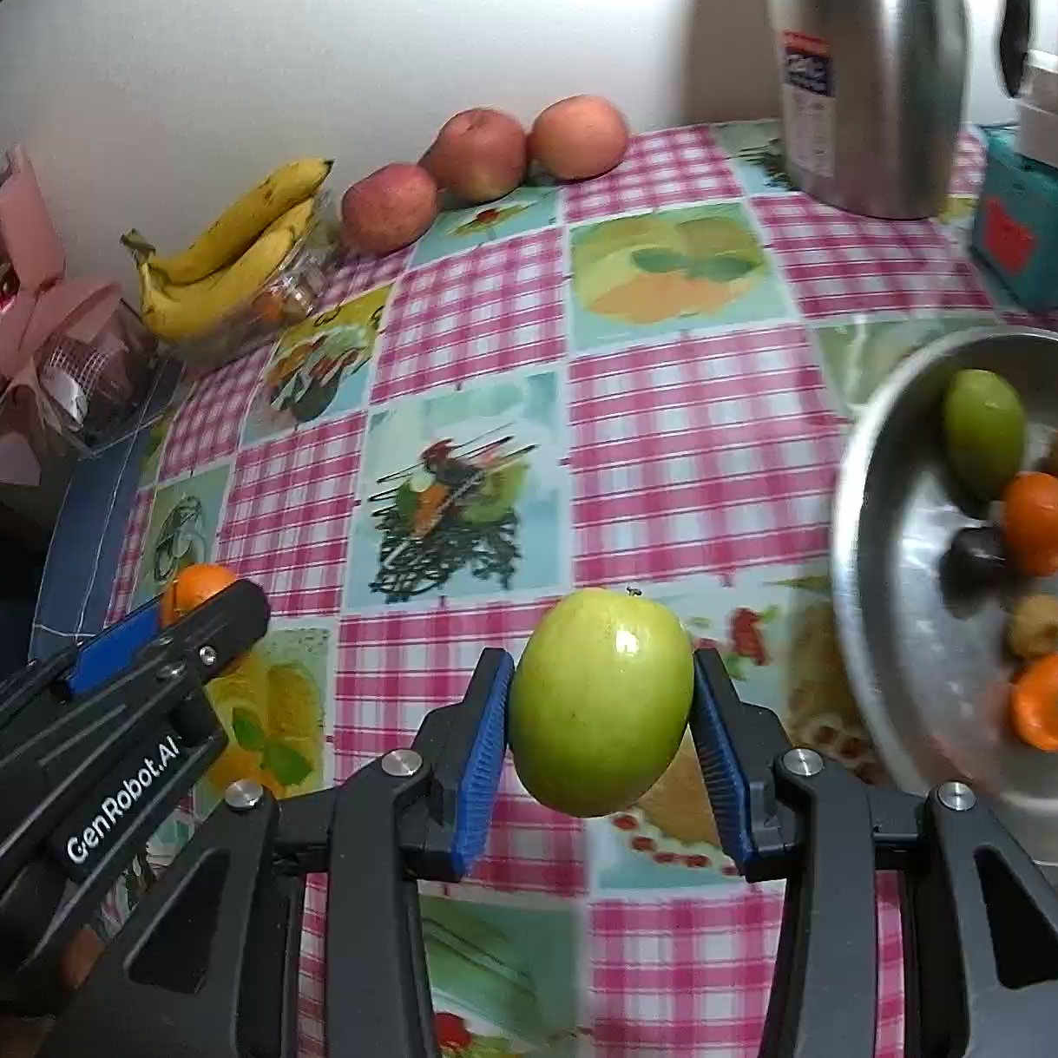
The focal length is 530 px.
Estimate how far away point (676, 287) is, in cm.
26.7
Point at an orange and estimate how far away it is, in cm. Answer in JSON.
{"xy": [194, 586], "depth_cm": 12.6}
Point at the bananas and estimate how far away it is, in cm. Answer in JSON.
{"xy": [233, 252], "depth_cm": 33.1}
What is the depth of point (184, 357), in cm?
35.1
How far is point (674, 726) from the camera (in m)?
0.098
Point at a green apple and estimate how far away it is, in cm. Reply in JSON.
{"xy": [602, 703], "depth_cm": 9.3}
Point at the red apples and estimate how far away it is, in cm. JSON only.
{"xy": [476, 161], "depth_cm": 31.7}
